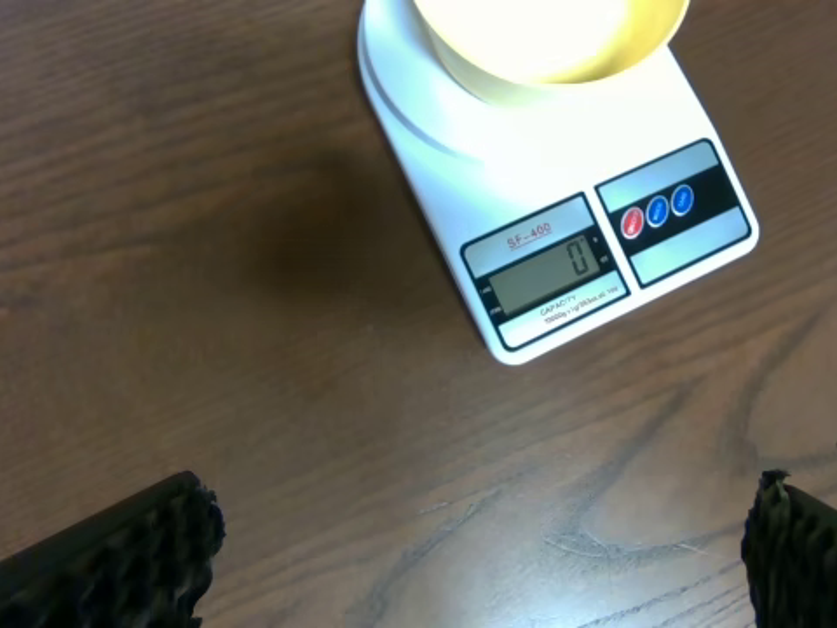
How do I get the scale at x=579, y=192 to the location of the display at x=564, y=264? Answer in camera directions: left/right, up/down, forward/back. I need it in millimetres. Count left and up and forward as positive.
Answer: (+8, -35, -3)
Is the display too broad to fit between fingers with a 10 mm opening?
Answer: yes
